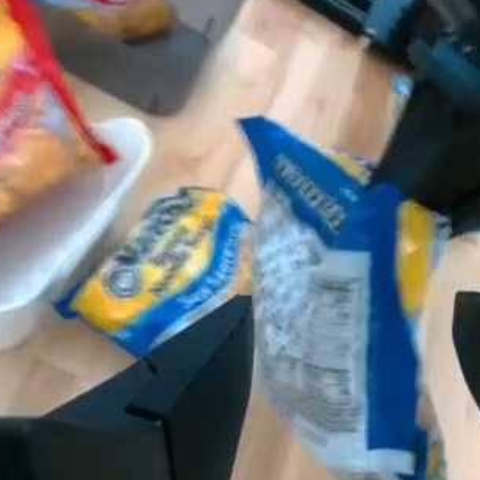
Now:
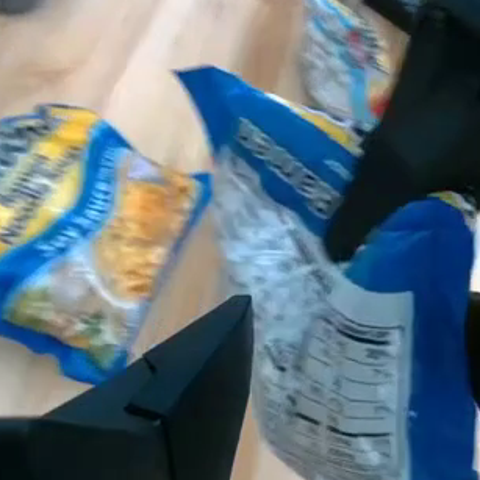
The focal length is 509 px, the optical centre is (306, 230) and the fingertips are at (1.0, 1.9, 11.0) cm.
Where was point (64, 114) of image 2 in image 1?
[202, 195]
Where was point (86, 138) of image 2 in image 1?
[218, 214]
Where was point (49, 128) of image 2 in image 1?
[192, 207]
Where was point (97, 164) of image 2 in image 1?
[225, 235]
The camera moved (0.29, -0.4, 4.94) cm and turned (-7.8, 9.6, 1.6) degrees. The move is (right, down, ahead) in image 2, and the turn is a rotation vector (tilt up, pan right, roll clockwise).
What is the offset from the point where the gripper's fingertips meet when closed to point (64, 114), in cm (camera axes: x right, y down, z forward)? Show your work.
Match in image 1: (202, 195)
Lens distortion: small
With the camera's turn undone = (202, 195) rotated by (7.8, -9.6, -1.6) degrees = (104, 125)
Disparity in x = 104 - 64 = 40 px
Pixels from centre = 104 - 306 = -202 px
Depth = (focal length * move right - pixels from centre * move ahead) / disparity = (509 * 0.29 - (-202) * 4.94) / 40 = (147.61 - (-997.88)) / 40 = 1145.49 / 40 = 28.6 cm
Right of the camera = (x - centre x) * depth / focal length = (64 - 306) * 28.6 / 509 = -13.6 cm
Down from the camera = (y - centre y) * depth / focal length = (114 - 230) * 28.6 / 509 = -6.5 cm
Offset = (right, down, depth) - fingertips = (-13.6, -6.5, 28.6) - (1.0, 1.9, 11.0) = (-14.6, -8.4, 17.6) cm
Between the fingers? no
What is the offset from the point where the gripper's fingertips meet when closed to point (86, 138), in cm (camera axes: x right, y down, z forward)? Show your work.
Match in image 1: (218, 214)
Lens distortion: small
With the camera's turn undone = (218, 214) rotated by (7.8, -9.6, -1.6) degrees = (123, 145)
Disparity in x = 123 - 86 = 37 px
Pixels from centre = 123 - 306 = -183 px
Depth = (focal length * move right - pixels from centre * move ahead) / disparity = (509 * 0.29 - (-183) * 4.94) / 37 = (147.61 - (-904.02)) / 37 = 1051.63 / 37 = 28.4 cm
Right of the camera = (x - centre x) * depth / focal length = (86 - 306) * 28.4 / 509 = -12.3 cm
Down from the camera = (y - centre y) * depth / focal length = (138 - 230) * 28.4 / 509 = -5.1 cm
Offset = (right, down, depth) - fingertips = (-12.3, -5.1, 28.4) - (1.0, 1.9, 11.0) = (-13.3, -7.0, 17.4) cm
Between the fingers? no
